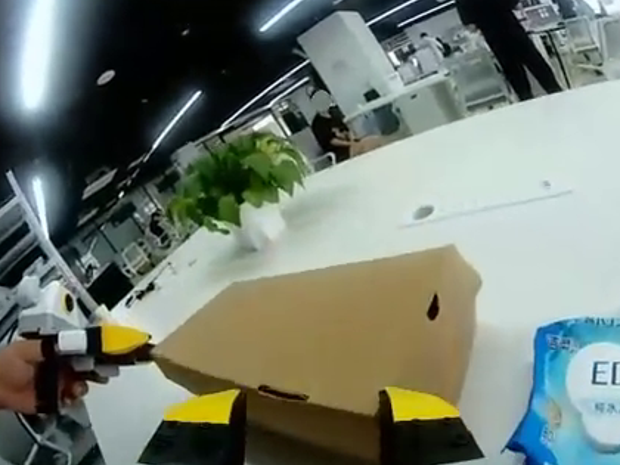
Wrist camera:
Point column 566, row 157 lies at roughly 37 centimetres from the camera.
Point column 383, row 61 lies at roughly 498 centimetres from the camera.
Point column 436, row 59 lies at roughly 436 centimetres from the camera.
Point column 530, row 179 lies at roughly 39 centimetres from the camera.
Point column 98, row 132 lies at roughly 346 centimetres from the camera.
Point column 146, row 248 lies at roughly 585 centimetres from the camera.
